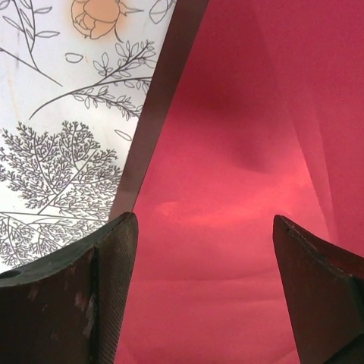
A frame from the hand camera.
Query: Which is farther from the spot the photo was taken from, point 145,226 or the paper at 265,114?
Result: point 145,226
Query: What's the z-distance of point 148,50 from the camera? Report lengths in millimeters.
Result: 127 mm
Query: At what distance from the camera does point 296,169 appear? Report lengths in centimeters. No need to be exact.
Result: 16 cm
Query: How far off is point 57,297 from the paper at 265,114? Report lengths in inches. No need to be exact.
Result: 5 in
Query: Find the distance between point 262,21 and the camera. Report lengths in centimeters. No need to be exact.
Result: 12 cm
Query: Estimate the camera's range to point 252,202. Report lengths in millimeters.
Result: 173 mm
